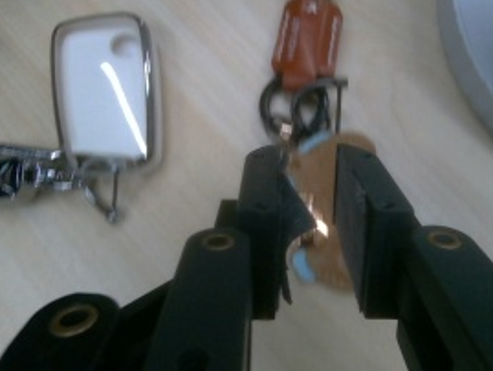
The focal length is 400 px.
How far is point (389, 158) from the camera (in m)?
0.156
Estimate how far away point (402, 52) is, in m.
0.166
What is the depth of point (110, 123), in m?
0.153
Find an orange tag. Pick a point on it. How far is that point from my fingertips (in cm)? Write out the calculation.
Where the fingertips would meet: at (303, 173), depth ≈ 11.2 cm
Orange tag: at (312, 19), depth ≈ 15.9 cm
Forward = object depth - fingertip depth = 15.9 - 11.2 = 4.7 cm
Right of the fingertips ≈ 0.7 cm
Down from the fingertips ≈ -5.9 cm
Distance = √(forward² + right² + down²) = √(4.7² + 0.7² + (-5.9)²) = 7.6 cm
